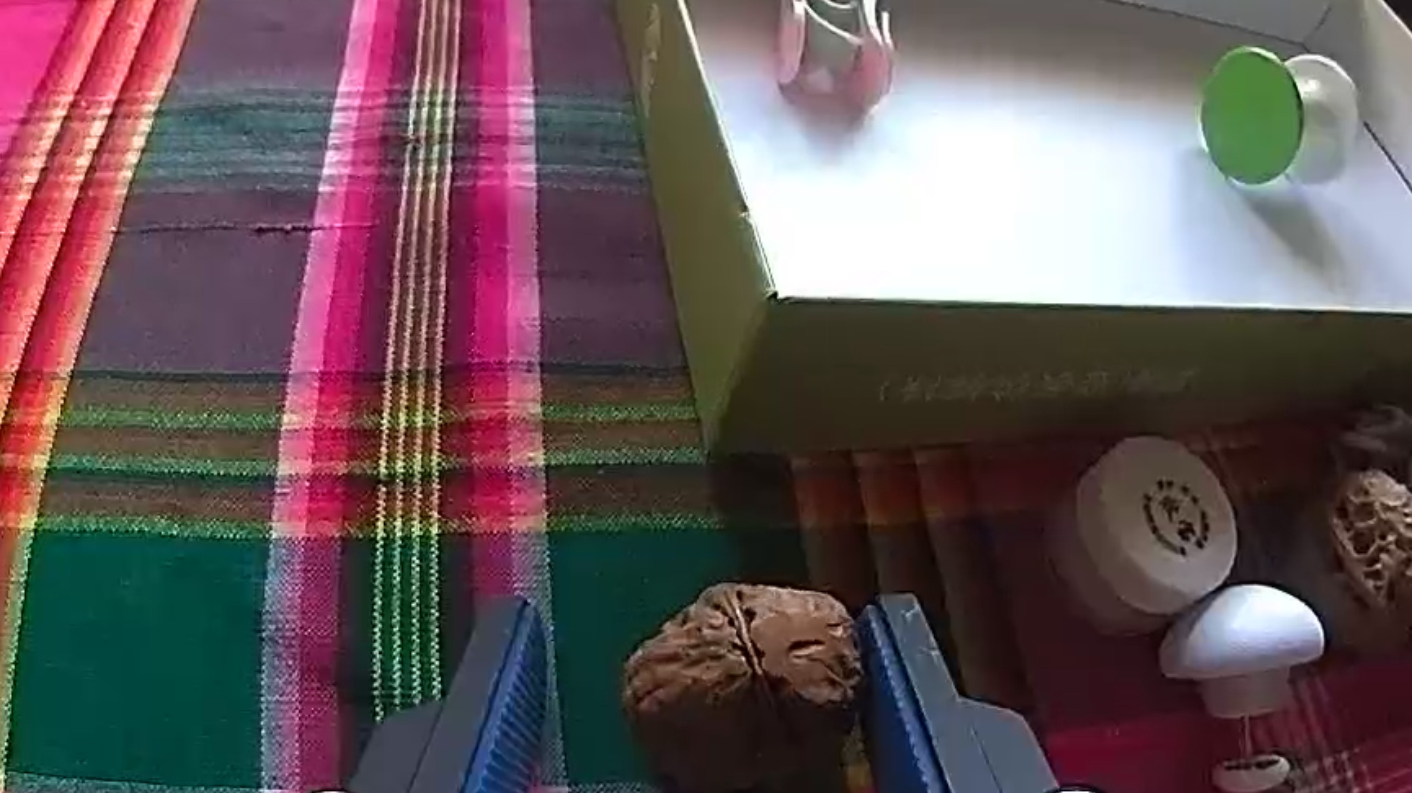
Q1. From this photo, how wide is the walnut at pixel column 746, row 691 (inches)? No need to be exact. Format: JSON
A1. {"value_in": 1}

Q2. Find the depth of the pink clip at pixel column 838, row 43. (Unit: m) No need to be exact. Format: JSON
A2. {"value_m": 0.20}

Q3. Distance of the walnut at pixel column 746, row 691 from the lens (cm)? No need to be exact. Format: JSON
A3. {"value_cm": 11}

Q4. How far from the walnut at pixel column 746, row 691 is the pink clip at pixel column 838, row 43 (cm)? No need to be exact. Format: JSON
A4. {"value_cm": 14}

